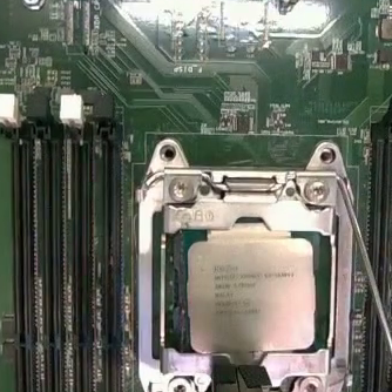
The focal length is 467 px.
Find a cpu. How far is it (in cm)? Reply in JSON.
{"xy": [252, 295], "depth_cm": 16.0}
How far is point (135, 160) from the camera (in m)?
0.163
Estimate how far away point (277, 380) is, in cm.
16.4
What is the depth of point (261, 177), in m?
0.160
